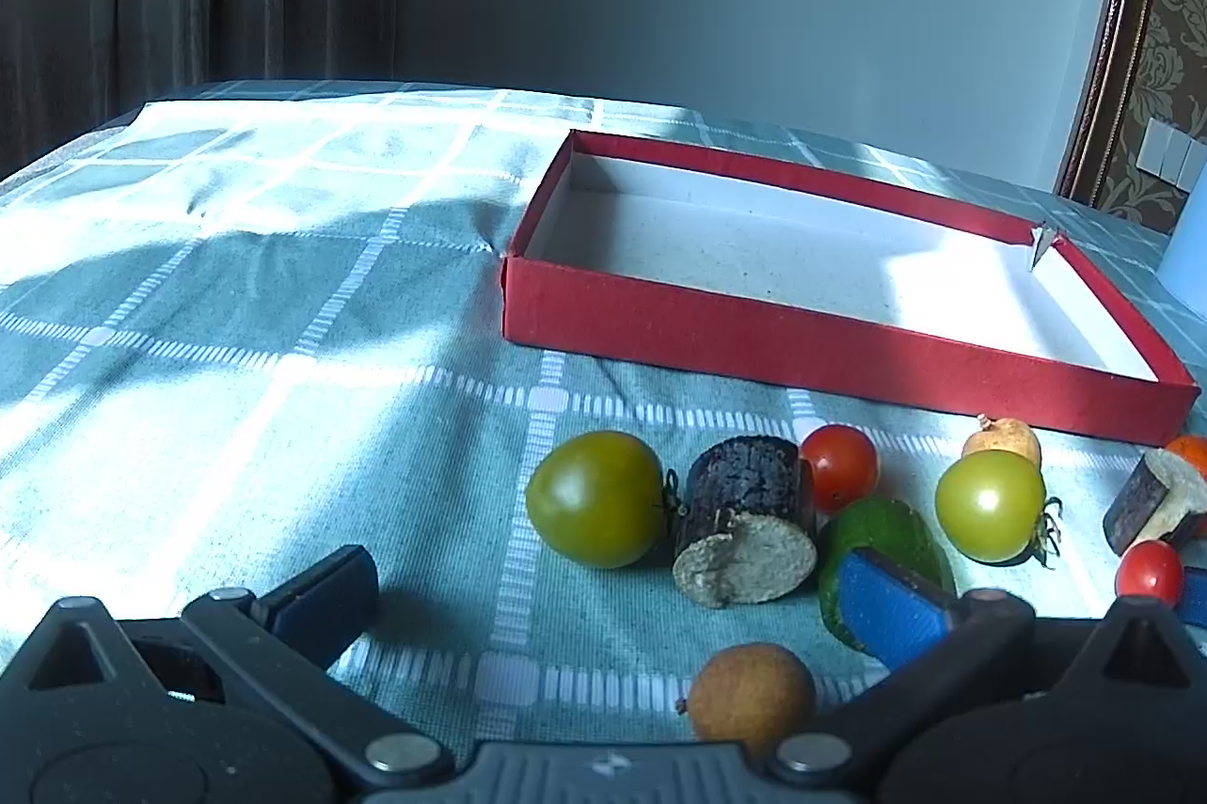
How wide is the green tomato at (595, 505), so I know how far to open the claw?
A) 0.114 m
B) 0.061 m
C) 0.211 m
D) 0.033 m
D
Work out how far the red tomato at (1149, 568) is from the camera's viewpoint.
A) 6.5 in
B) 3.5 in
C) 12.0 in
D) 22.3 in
A
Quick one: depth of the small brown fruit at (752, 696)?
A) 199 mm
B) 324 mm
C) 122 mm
C
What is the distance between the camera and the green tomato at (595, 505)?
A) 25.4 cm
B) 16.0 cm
B
